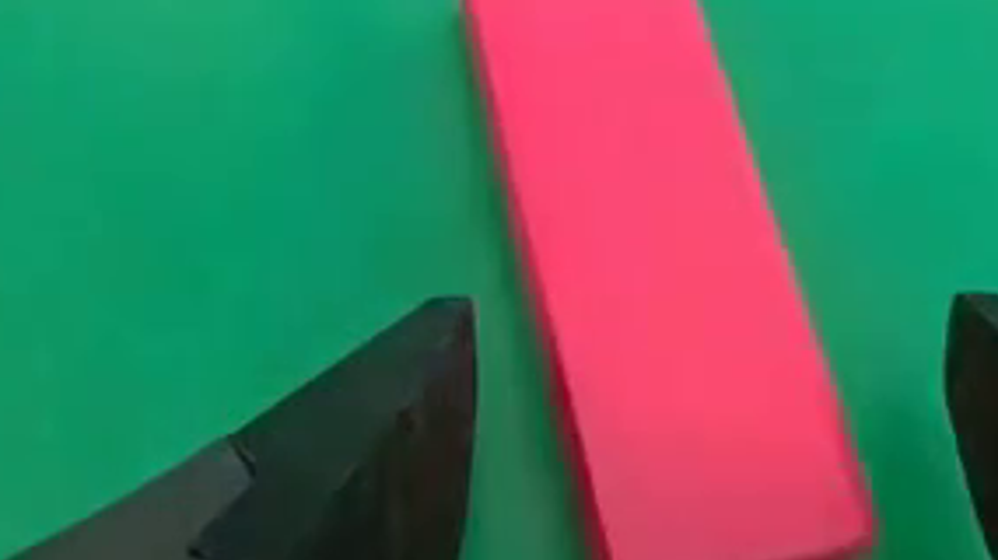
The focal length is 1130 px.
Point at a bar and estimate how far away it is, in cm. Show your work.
Position in the image: (656, 239)
Edge pixels: (527, 278), (776, 219)
Size in the image = sqrt((776 - 527)^2 + (278 - 219)^2) = 256 px
True size ≈ 2.6 cm
Depth = focal length * true size / size in the image = 1130 * 2.6 / 256 = 11.5 cm
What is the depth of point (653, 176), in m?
0.119
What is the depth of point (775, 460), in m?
0.106
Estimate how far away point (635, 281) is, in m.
0.113
